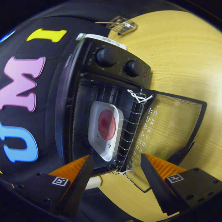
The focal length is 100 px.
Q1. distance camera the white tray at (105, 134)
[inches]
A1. Looks like 9.2 inches.

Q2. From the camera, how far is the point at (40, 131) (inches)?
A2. Looks like 20.4 inches.

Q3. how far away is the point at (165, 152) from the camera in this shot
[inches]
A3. Somewhere near 7.6 inches.

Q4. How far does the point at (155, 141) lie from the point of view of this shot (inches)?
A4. The camera is 8.5 inches from the point at (155, 141).

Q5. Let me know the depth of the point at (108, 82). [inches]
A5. It's roughly 6.6 inches from the lens.

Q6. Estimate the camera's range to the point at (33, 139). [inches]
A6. Close to 19.3 inches.

